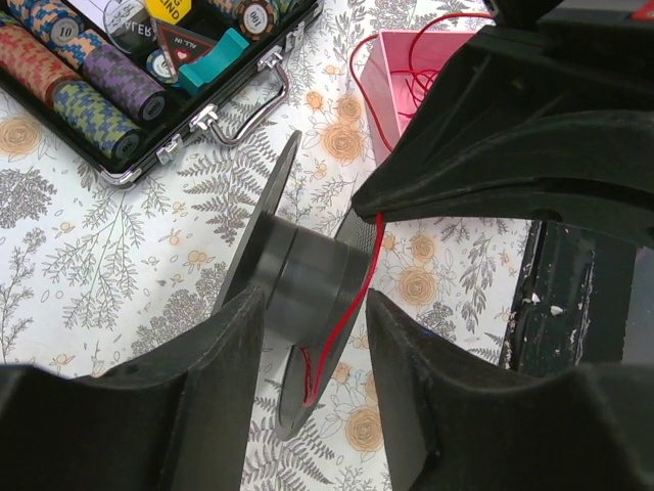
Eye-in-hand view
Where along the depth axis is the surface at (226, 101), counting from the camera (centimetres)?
Maybe 41.0 centimetres.
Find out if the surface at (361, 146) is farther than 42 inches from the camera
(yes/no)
No
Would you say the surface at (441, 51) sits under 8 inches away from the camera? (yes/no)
No
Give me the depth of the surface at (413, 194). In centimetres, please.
The surface at (413, 194) sits about 15.3 centimetres away.
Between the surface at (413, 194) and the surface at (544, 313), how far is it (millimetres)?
Just about 364 millimetres.
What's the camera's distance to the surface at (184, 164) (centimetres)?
That's 39.6 centimetres.
